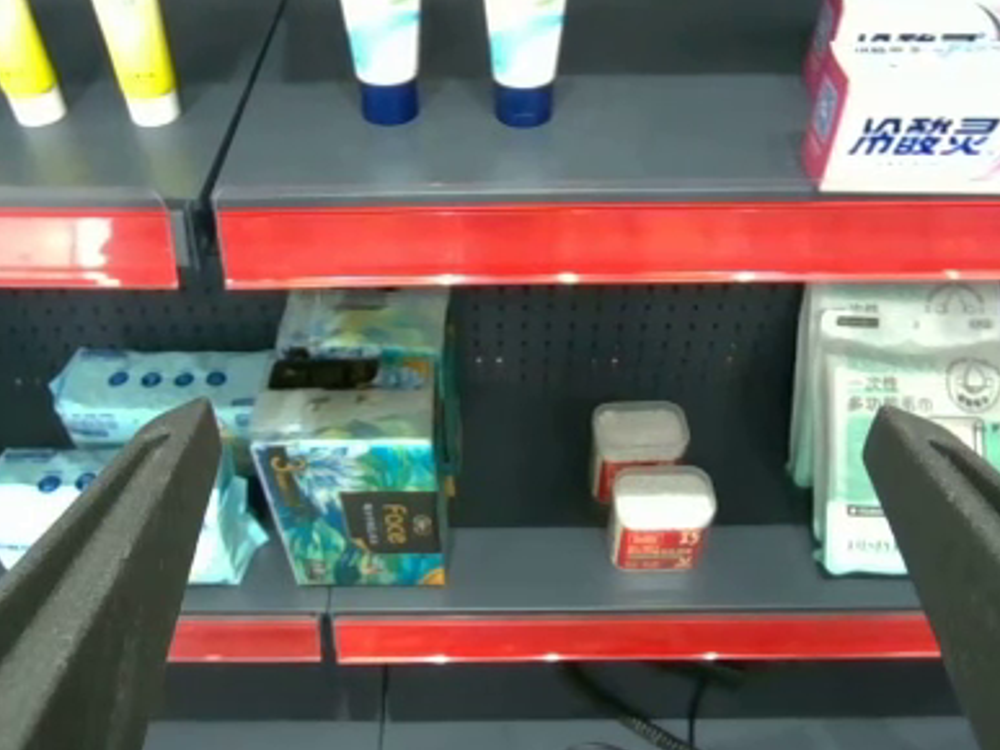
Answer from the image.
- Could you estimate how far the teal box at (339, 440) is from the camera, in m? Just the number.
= 0.594
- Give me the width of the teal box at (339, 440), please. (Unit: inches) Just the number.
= 5.0
